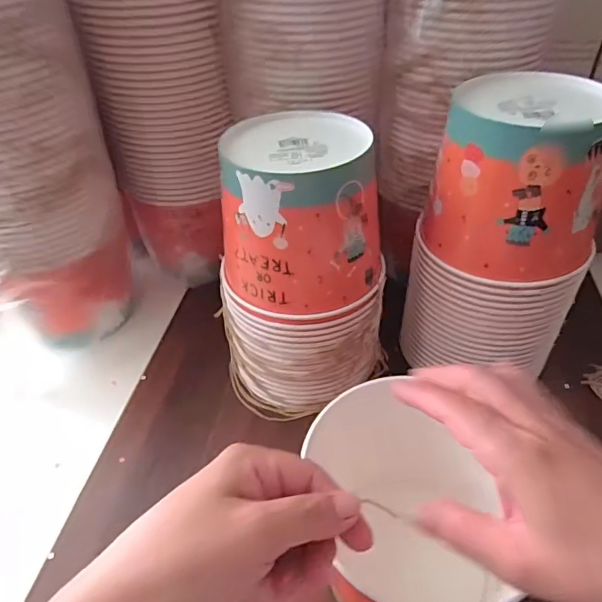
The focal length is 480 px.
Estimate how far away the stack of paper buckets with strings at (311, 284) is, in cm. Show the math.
Opposite edges: (297, 110), (305, 417)
Actual span ≈ 30.6 cm
Span in pixels = sqrt((305 - 297)^2 + (417 - 110)^2) = 307 px
Depth = focal length * actual span / span in pixels = 480 * 30.6 / 307 = 47.8 cm
